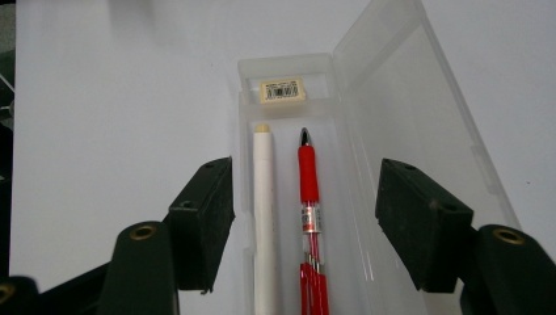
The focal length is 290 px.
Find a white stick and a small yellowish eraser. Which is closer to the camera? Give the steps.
White stick: pixel (262, 179), depth ≈ 18.7 cm
Small yellowish eraser: pixel (285, 89), depth ≈ 20.9 cm
Comparison: 18.7 < 20.9
Closer to the camera: white stick
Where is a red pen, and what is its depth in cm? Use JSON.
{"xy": [311, 271], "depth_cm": 16.1}
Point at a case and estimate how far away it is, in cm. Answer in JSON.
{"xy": [383, 109], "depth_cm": 16.7}
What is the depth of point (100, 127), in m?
0.22
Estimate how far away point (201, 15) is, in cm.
26.8
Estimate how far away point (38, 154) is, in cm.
21.0
